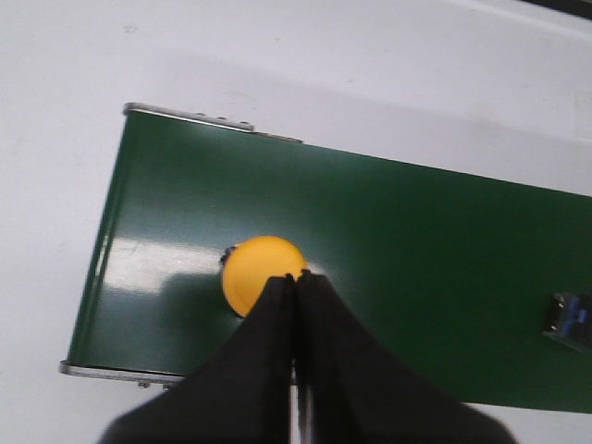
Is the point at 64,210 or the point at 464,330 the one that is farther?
the point at 64,210

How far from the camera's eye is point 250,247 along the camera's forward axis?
0.22m

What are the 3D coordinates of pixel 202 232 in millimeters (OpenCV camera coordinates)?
(-57, 18, 275)

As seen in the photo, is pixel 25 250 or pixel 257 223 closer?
pixel 257 223

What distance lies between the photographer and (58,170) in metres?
0.33

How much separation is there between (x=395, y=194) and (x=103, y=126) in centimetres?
21.9

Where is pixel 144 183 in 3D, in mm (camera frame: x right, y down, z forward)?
(-91, -12, 273)

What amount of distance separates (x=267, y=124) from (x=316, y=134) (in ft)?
0.14

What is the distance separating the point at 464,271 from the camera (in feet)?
0.99

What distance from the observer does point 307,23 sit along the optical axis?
39.1 centimetres

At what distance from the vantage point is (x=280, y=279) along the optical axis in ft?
0.35

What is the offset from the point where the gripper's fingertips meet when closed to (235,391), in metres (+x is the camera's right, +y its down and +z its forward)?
(-0.008, -0.007, -0.054)

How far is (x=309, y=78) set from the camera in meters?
0.38

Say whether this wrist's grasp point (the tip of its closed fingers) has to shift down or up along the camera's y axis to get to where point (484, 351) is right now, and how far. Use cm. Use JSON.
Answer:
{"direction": "down", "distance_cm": 6.2}

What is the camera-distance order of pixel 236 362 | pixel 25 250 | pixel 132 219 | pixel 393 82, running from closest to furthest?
pixel 236 362 → pixel 132 219 → pixel 25 250 → pixel 393 82

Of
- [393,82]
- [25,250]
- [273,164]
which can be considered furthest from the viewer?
[393,82]

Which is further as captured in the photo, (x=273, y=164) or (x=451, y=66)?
(x=451, y=66)

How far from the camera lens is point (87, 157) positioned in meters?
0.33

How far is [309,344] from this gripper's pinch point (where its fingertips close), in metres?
0.03

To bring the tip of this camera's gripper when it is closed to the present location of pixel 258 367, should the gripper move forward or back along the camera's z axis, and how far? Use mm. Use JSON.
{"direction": "back", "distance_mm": 47}

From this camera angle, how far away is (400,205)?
0.30 m

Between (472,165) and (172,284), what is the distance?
0.27 meters

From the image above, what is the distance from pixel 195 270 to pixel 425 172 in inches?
6.46

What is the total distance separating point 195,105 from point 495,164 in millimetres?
260

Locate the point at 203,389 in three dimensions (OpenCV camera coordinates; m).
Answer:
(-0.013, 0.026, 0.063)

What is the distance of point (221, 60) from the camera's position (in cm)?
36.9

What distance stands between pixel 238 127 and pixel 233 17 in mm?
138
